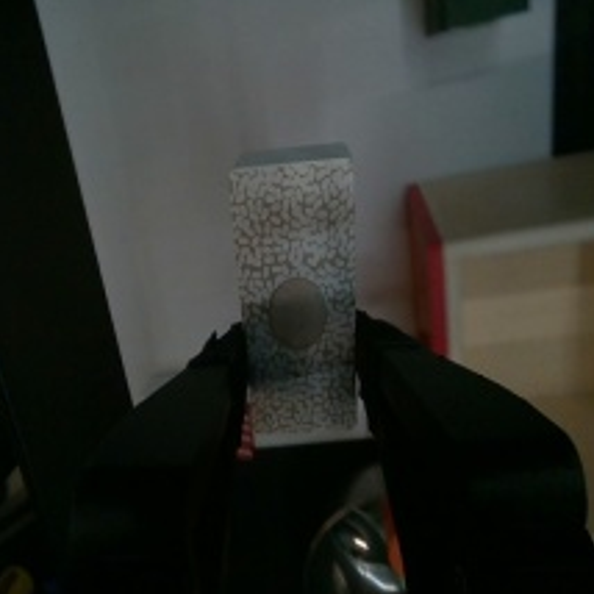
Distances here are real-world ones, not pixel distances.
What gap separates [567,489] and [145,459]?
71 mm

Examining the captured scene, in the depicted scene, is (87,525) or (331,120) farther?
(331,120)

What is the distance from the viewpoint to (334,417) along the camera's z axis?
141 millimetres

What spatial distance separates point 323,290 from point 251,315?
0.022 metres

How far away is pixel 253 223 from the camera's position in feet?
0.402

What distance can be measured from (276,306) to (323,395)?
1.07 inches

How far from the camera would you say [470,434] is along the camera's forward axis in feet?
0.260

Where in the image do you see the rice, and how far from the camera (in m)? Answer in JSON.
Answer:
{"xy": [292, 267], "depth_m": 0.127}

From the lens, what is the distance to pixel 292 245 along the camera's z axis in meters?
0.125

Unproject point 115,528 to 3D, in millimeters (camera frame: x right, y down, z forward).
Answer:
(-29, 28, 69)

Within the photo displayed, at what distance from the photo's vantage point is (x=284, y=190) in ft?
0.392

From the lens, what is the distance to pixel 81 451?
0.329 metres

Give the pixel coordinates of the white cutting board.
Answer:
(187, 129)

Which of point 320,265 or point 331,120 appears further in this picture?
point 331,120

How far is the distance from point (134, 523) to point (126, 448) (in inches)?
0.47

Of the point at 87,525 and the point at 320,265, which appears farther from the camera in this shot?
the point at 320,265

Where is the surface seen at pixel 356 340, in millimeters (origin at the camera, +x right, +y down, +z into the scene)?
(18, 10, 136)

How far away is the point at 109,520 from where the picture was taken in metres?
0.069

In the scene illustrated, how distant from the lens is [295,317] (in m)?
0.131
